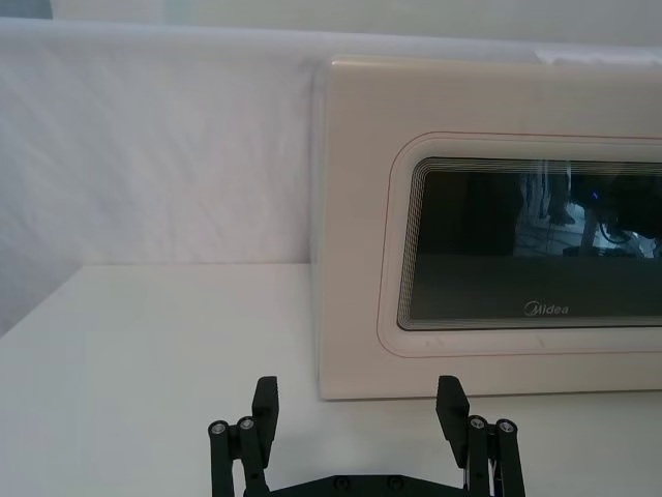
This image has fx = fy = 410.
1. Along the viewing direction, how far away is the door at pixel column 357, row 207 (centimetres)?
The range from the camera to the door at pixel column 357, row 207 is 25.0 cm.
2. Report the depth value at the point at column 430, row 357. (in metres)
The range from the camera to the point at column 430, row 357 is 0.302 m.
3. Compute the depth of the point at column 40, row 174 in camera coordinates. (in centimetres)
The depth of the point at column 40, row 174 is 49.9 cm.
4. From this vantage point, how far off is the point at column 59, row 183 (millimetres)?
The estimated depth of the point at column 59, row 183 from the camera is 506 mm.
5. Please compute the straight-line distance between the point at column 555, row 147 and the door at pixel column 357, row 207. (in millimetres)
The actual distance between the point at column 555, row 147 and the door at pixel column 357, row 207 is close to 125 mm.
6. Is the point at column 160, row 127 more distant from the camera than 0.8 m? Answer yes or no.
no
